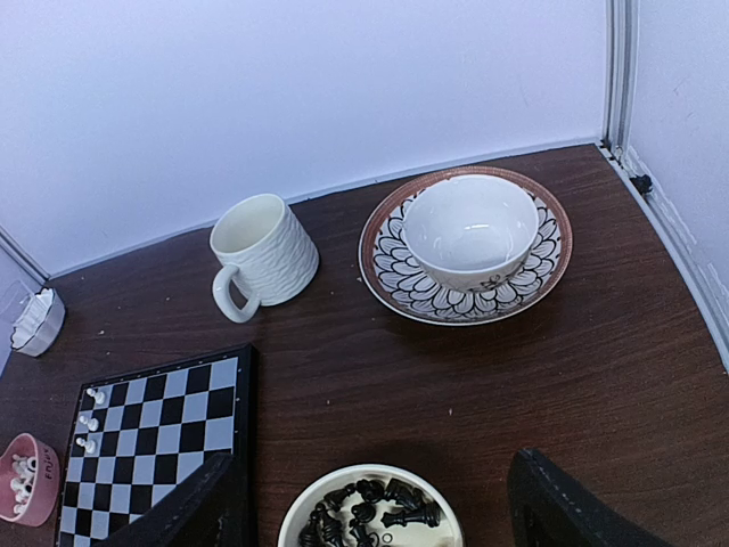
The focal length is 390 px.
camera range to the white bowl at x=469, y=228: 36 cm
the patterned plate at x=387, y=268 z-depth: 38 cm
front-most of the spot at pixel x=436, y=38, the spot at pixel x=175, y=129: The spot at pixel x=436, y=38
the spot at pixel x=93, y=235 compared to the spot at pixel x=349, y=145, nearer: The spot at pixel x=349, y=145
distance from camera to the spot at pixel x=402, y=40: 39 cm
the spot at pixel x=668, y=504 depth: 19 cm
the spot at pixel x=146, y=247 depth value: 60 cm
